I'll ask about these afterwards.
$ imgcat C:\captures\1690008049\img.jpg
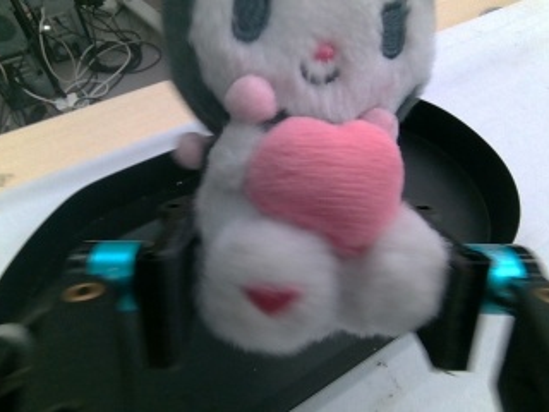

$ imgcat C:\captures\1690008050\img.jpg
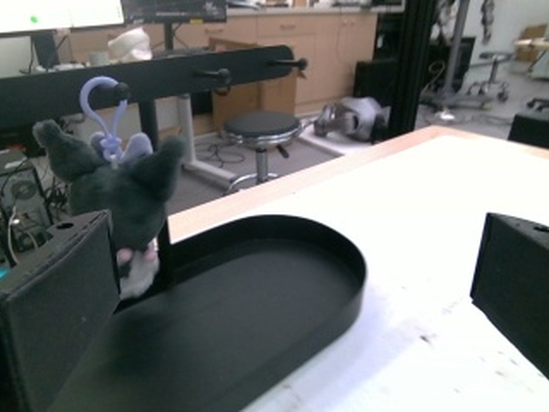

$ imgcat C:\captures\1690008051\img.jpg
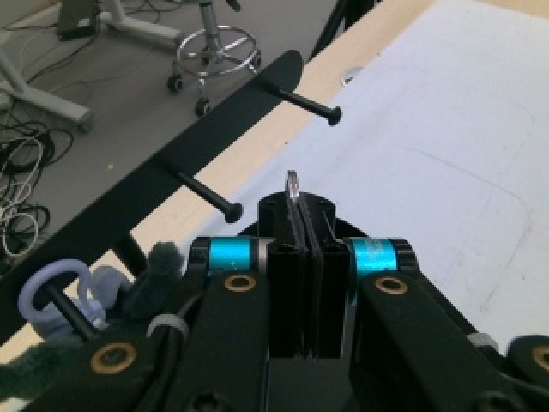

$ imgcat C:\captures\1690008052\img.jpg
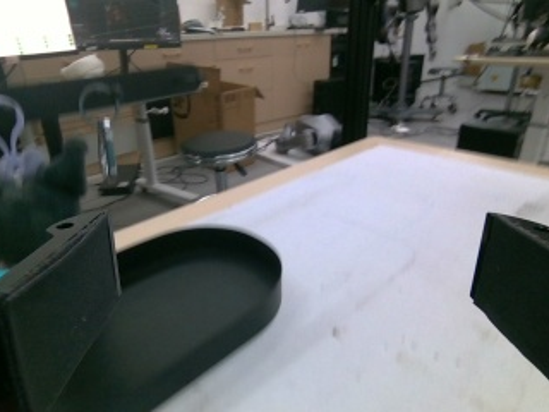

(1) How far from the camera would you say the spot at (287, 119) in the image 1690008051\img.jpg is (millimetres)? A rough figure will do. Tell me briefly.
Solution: It's roughly 457 millimeters from the lens.
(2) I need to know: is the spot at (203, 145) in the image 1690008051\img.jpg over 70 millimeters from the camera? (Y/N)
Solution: Y.
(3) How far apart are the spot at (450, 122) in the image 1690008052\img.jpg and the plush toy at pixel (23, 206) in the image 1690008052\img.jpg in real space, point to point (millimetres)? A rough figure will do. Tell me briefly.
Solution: Best guess: 3947 millimeters.
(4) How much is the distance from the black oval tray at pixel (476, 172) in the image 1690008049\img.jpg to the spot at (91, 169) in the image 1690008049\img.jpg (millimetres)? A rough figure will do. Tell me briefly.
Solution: roughly 266 millimeters
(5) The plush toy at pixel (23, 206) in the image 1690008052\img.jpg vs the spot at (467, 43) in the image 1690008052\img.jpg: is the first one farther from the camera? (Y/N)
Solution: N.
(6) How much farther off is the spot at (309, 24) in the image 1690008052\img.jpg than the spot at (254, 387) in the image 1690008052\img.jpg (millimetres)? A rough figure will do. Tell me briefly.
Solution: Looks like 3267 millimeters.
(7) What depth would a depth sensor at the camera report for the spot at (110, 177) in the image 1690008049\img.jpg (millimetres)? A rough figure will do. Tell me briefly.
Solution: Approximately 213 millimeters.
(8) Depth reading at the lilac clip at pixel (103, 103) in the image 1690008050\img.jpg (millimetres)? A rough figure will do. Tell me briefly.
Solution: The camera is 223 millimeters from the lilac clip at pixel (103, 103) in the image 1690008050\img.jpg.
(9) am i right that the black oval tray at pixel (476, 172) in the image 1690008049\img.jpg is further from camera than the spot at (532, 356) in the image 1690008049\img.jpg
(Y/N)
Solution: Y.
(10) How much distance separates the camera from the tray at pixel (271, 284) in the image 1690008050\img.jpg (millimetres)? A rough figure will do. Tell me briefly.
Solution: It's about 340 millimeters away.
